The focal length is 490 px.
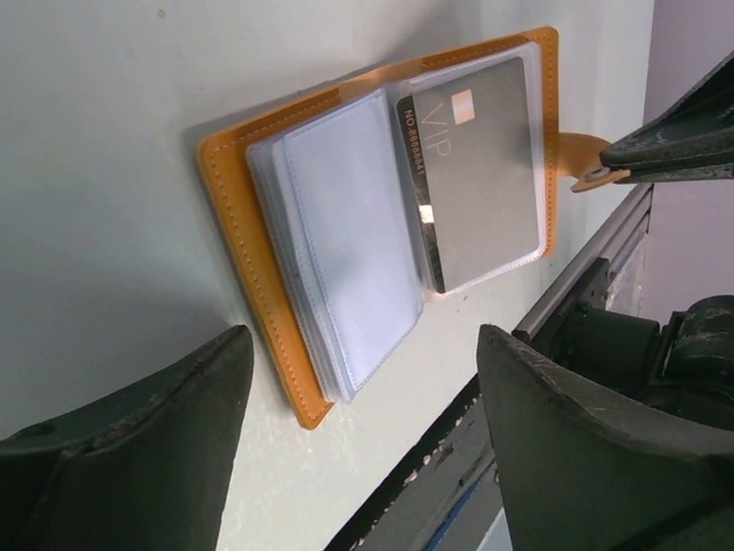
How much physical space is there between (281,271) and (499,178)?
0.10m

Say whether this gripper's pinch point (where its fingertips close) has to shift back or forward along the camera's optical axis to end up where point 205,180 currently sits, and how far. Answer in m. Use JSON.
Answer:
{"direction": "back", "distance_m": 0.018}

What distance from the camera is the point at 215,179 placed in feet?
0.43

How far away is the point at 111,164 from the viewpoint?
11.4 centimetres

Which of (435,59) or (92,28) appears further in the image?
(435,59)

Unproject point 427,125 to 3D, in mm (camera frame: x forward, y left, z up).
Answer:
(178, -22, 54)

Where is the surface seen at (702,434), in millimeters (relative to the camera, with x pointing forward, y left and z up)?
(68, -47, -22)

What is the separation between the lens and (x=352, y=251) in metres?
0.16

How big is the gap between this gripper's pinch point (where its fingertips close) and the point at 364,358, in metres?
0.03

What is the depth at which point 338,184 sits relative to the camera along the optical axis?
15.3cm

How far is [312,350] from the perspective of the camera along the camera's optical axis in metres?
0.16

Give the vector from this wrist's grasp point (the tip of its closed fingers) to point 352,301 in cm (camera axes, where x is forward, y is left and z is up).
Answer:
(1.7, 0.3, 1.0)

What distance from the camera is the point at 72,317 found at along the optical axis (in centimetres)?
11.3

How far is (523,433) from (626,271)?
1.705ft

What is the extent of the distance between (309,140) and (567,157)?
4.94 inches

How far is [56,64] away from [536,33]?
167mm

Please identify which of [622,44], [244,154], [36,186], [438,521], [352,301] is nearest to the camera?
[36,186]

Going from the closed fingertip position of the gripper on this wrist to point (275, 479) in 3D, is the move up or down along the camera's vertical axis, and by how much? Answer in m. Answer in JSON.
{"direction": "down", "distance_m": 0.054}

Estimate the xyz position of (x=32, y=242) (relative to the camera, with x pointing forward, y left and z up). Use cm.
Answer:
(10.4, 7.1, 0.7)

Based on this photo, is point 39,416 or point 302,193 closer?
point 39,416

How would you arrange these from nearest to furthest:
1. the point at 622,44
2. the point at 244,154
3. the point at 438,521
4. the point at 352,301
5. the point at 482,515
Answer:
the point at 244,154
the point at 352,301
the point at 438,521
the point at 482,515
the point at 622,44

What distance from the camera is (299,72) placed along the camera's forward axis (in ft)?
0.50

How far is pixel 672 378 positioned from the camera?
0.33 meters

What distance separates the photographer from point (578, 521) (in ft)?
0.25

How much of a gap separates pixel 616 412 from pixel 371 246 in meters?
0.10

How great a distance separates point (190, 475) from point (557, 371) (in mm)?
79
